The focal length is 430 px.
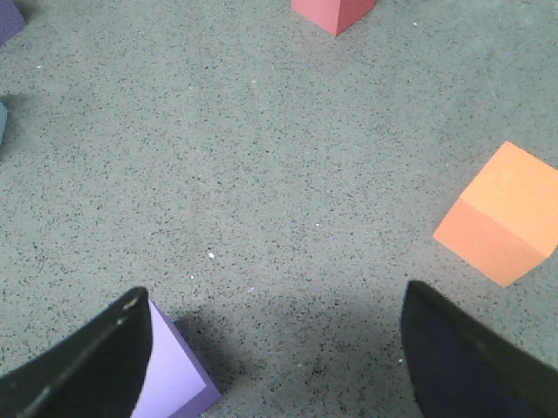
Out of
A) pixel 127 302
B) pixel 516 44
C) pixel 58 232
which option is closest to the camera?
pixel 127 302

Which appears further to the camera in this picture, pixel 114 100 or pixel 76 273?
pixel 114 100

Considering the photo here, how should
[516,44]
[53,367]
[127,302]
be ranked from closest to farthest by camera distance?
[53,367] → [127,302] → [516,44]

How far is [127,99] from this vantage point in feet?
1.30

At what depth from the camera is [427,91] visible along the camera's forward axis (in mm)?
396

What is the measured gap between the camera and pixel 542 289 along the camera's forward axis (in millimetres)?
306

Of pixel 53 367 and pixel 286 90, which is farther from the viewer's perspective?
pixel 286 90

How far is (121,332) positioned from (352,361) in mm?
222

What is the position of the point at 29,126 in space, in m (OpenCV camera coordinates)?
(-0.217, -0.063, 0.380)

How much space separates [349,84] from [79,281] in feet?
0.93

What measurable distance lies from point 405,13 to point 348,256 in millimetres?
279

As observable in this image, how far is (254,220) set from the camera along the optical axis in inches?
13.15

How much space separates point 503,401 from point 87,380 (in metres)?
0.07

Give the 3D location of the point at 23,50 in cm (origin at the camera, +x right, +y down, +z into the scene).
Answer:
(-24.8, -14.6, 42.6)

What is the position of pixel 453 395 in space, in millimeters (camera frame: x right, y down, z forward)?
(36, 40, 88)

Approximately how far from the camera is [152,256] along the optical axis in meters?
0.32

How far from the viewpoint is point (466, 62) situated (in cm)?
41.4

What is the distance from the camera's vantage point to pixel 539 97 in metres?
0.39

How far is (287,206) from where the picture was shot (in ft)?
1.11

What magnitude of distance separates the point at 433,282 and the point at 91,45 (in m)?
0.38

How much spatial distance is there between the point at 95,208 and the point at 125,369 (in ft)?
0.88

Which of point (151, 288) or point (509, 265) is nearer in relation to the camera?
point (509, 265)

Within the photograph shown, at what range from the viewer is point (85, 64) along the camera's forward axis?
41.6 centimetres
